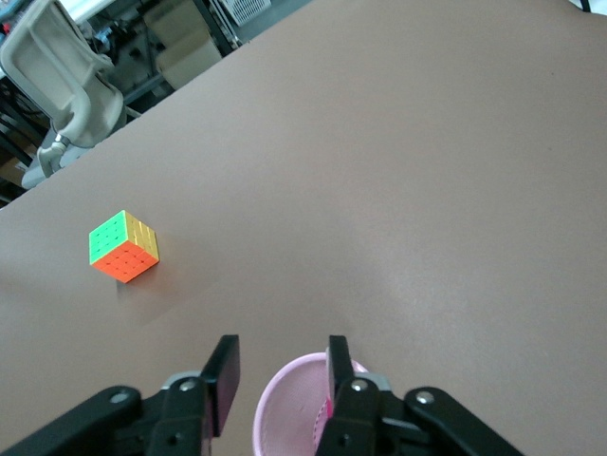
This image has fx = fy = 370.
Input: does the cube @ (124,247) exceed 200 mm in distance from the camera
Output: Yes.
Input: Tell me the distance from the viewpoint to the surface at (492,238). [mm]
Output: 335 mm.
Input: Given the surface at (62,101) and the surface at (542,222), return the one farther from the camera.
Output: The surface at (62,101).
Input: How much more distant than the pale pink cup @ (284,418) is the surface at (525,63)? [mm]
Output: 157 mm.
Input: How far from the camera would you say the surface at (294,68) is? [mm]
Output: 608 mm.
